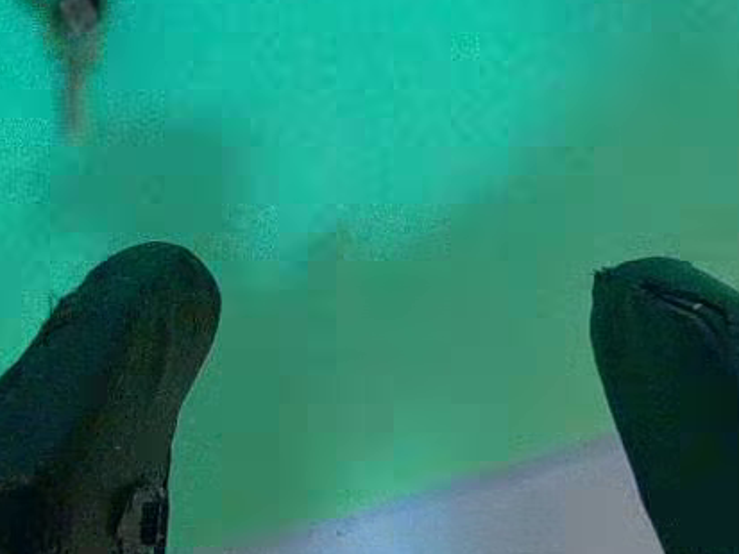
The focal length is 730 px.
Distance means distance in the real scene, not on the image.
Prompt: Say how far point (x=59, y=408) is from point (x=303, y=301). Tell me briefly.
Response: The distance separating point (x=59, y=408) and point (x=303, y=301) is roughly 210 millimeters.

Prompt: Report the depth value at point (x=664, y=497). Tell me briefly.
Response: In camera coordinates, point (x=664, y=497) has a depth of 85 millimeters.

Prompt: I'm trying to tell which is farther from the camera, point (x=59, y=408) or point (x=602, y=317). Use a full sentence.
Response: Given point (x=59, y=408) and point (x=602, y=317), the farther one from the lens is point (x=602, y=317).

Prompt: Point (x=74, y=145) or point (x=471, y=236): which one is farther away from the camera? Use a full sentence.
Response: When point (x=74, y=145) and point (x=471, y=236) are compared by camera distance, the farther is point (x=471, y=236).

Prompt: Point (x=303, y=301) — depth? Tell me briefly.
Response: The distance from the camera to point (x=303, y=301) is 274 millimeters.

